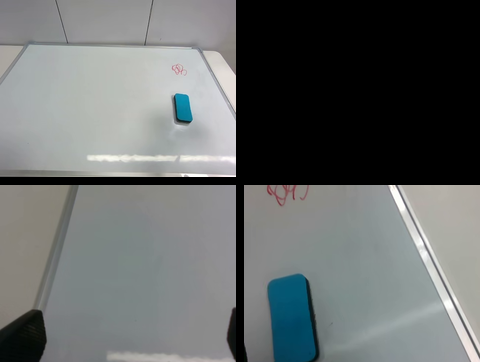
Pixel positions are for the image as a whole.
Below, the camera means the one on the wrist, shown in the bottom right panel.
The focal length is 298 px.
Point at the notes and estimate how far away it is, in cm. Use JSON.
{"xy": [288, 186], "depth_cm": 50.7}
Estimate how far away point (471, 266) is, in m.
0.390
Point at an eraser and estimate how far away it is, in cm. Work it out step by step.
Location: (292, 320)
Opposite edges: (271, 323), (314, 318)
Size in pixels = √((314 − 271)² + (323 − 318)²) = 43 px
Physical size ≈ 5.7 cm
Distance from the camera = focal length × physical size / size in pixels = 298 × 5.7 / 43 = 39.5 cm
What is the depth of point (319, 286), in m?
0.421
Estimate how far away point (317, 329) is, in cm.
39.7
